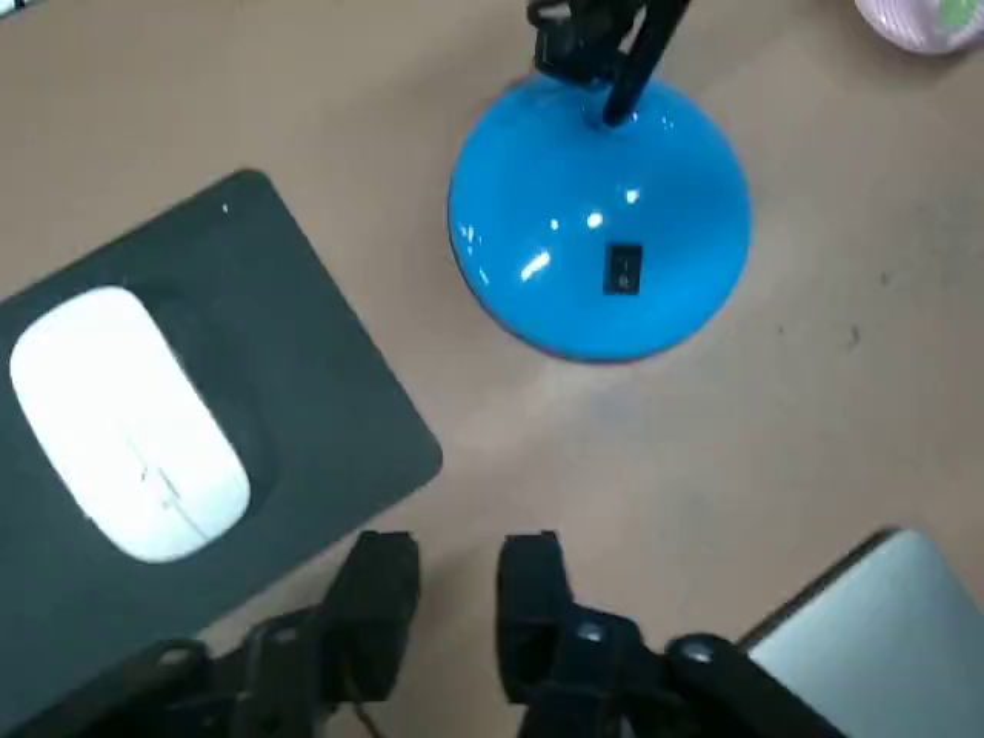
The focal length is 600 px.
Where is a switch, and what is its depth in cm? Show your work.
Position in the image: (621, 269)
Edge pixels: (620, 293), (625, 243)
Apparent size = sqrt((625 - 620)^2 + (293 - 243)^2) = 50 px
Physical size ≈ 2.0 cm
Depth = focal length * physical size / apparent size = 600 * 2.0 / 50 = 24.0 cm
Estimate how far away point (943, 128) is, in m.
0.298
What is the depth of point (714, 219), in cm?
27.1
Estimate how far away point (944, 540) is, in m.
0.270
